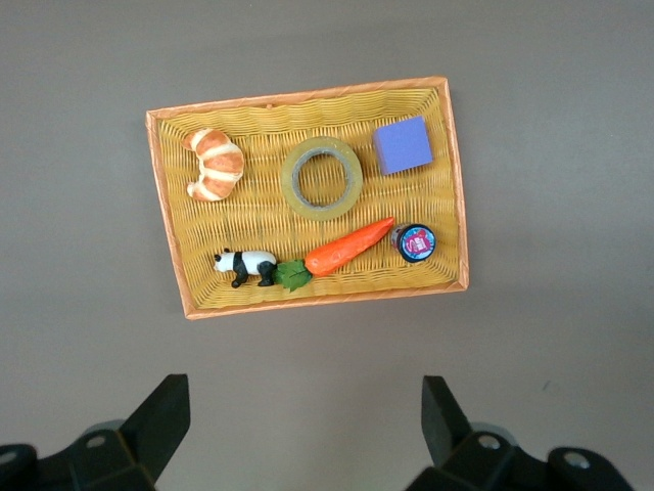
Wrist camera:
How far do the fingertips need to slide left or right to match up with the croissant at 221,158? Left: 5.3 inches.
image from the wrist: is it up or down to get on the tape at 319,145 Up.
If the end effector travels 10 inches straight along where it's pointed, does it stop short of the tape at 319,145? Yes.
